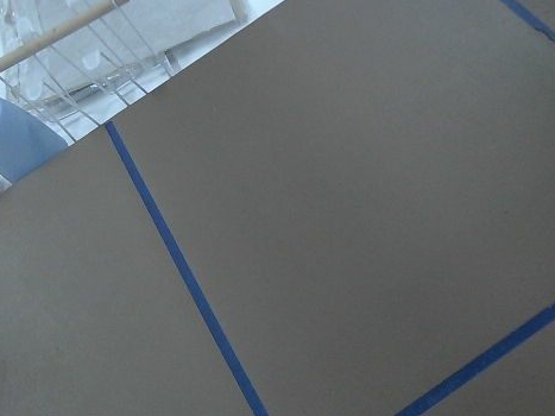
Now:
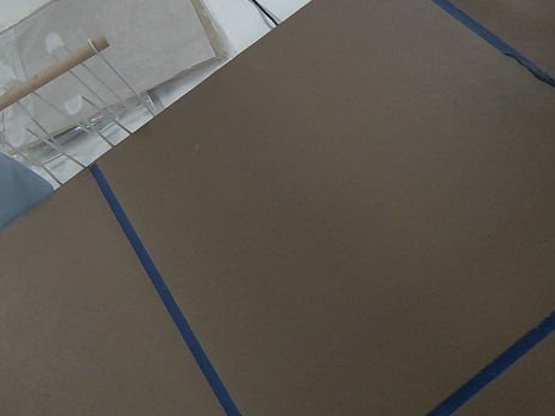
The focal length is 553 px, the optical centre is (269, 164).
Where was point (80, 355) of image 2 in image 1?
[90, 311]
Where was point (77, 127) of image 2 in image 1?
[93, 85]
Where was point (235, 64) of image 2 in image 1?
[256, 27]
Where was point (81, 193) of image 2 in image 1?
[96, 149]
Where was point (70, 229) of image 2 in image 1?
[84, 186]
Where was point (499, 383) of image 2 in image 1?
[508, 360]
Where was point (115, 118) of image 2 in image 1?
[132, 77]
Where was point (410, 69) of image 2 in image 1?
[436, 40]
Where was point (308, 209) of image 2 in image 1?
[324, 178]
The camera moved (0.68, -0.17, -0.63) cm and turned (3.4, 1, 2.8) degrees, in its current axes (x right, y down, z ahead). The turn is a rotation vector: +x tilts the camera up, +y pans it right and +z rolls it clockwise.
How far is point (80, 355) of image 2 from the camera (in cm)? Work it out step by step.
Match in image 1: (90, 311)
Lens distortion: small
Without the rotation = (90, 311) rotated by (-3.4, -1, -2.8) degrees = (84, 357)
Disparity in x = 84 − 80 = 4 px, too small to triangulate
Estimated depth ≈ 51.8 cm
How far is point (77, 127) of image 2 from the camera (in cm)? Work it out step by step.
Match in image 1: (93, 85)
Lens distortion: small
Without the rotation = (93, 85) rotated by (-3.4, -1, -2.8) degrees = (81, 127)
Disparity in x = 81 − 77 = 4 px, too small to triangulate
Estimated depth ≈ 77.0 cm
